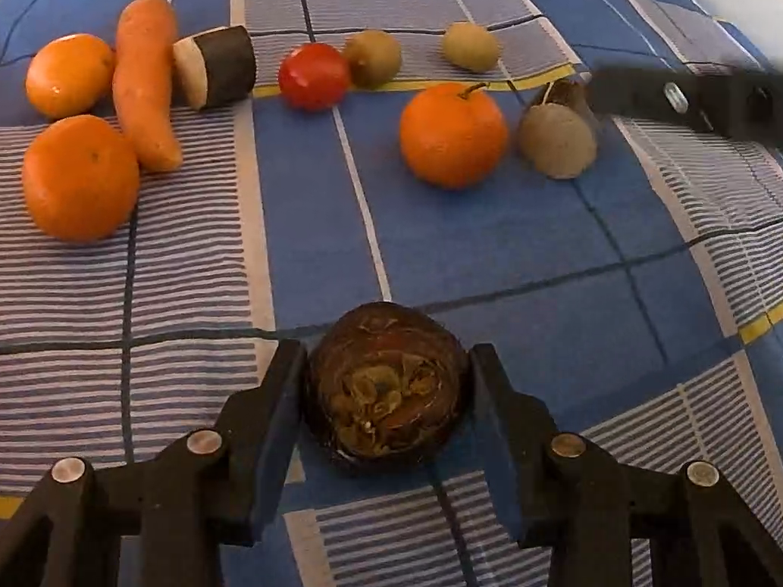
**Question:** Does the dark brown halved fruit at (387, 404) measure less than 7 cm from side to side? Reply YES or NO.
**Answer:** YES

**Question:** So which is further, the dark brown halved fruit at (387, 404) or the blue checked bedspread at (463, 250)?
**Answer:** the blue checked bedspread

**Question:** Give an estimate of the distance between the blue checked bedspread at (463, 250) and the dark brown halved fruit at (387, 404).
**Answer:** 2.9 in

